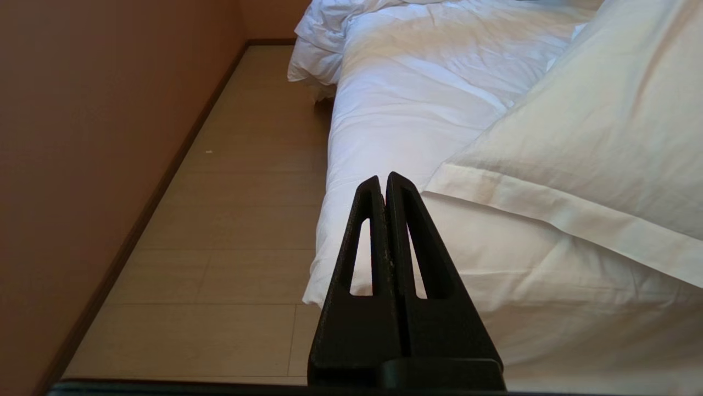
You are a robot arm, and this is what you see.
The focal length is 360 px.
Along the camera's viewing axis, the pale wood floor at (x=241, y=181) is 1.46 m out.
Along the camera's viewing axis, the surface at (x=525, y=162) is 0.42 m out.
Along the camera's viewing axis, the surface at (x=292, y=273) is 1.14 m out.
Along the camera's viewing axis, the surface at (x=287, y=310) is 1.05 m out.
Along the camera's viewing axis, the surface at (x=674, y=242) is 0.36 m out.
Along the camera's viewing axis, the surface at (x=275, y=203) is 1.36 m out.
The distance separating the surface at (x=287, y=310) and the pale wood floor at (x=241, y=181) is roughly 0.63 m.
